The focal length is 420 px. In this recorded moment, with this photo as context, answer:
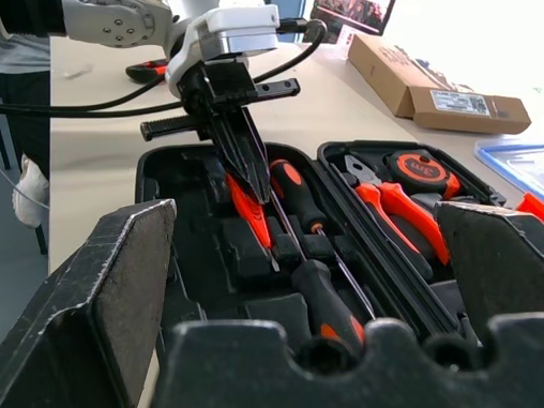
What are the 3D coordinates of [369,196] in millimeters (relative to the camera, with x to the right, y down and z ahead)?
(74, -6, 317)

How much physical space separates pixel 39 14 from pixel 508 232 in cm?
33.1

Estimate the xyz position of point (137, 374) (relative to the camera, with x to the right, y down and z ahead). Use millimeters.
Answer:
(-23, 29, 72)

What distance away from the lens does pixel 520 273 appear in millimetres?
69

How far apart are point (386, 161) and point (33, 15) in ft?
1.007

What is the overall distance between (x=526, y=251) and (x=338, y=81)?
60.4cm

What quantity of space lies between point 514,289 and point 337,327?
156mm

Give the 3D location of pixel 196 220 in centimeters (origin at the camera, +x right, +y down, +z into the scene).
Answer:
(-5.3, 1.1, 29.3)

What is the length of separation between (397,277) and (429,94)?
363mm

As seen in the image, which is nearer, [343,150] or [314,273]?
[314,273]

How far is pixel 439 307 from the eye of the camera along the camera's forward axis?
0.767 ft

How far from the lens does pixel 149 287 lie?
8.1 cm

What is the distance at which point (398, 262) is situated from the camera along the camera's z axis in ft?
0.852

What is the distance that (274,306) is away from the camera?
0.234 meters

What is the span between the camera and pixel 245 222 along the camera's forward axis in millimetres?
284

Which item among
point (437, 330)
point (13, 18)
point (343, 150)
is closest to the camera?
point (437, 330)

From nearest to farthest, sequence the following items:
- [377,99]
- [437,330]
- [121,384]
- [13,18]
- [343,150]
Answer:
[121,384] → [437,330] → [13,18] → [343,150] → [377,99]

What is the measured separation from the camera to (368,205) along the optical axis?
0.310 m

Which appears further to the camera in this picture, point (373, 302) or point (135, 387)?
point (373, 302)

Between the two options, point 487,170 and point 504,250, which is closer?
point 504,250

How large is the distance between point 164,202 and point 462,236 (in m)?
0.066

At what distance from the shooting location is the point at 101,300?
60 millimetres

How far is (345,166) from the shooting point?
14.51 inches
